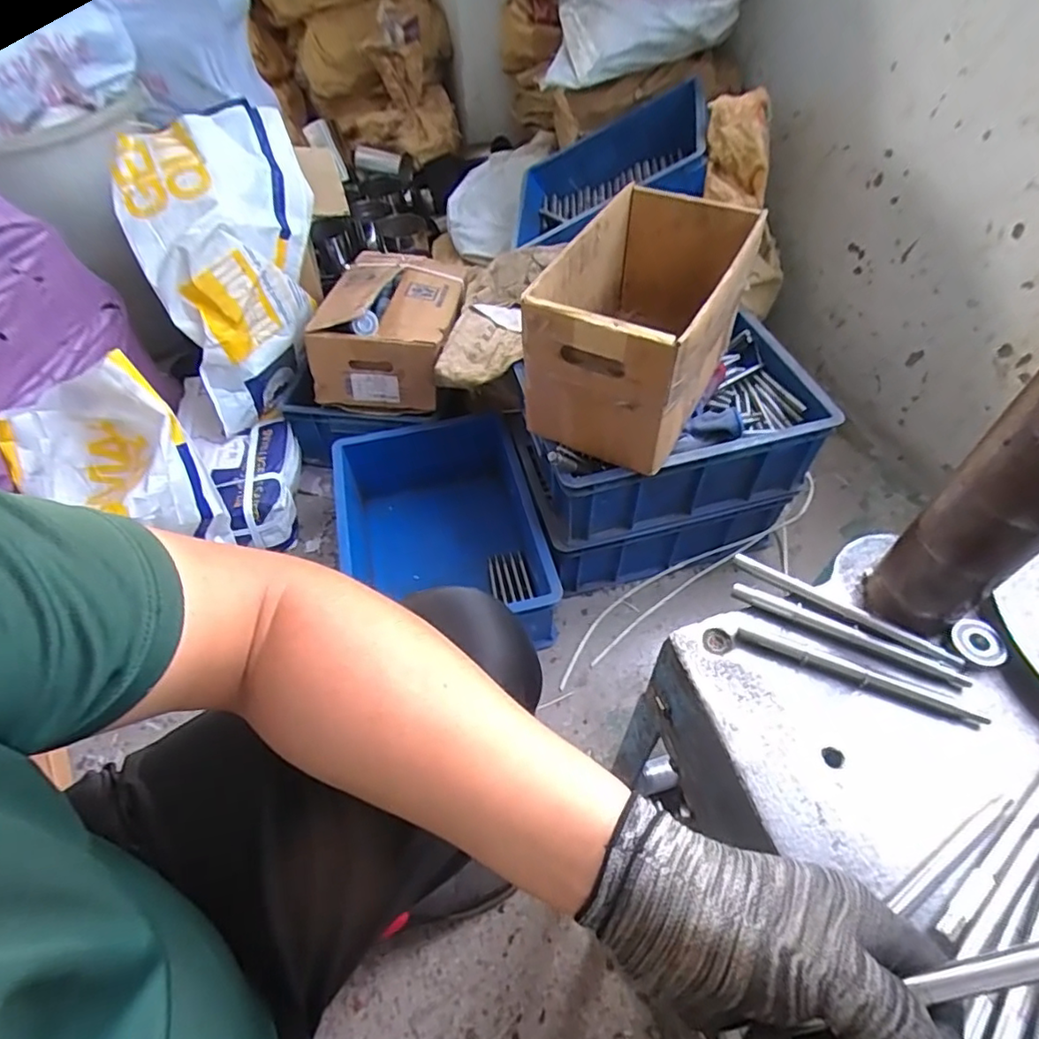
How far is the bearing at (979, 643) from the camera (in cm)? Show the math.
Edges: (957, 621), (999, 666)
Real size ≈ 4.4 cm
Size in the image = √((999 - 957)² + (666 - 621)²) = 62 px
Focal length ≈ 590 px
Distance from the camera = focal length × real size / size in the image = 590 × 4.4 / 62 = 41.9 cm
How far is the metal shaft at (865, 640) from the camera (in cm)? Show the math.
Edges: (732, 589), (969, 687)
Real size ≈ 18.8 cm
Size in the image = √((969 - 732)² + (687 - 589)²) = 256 px
Distance from the camera = focal length × real size / size in the image = 590 × 18.8 / 256 = 43.3 cm
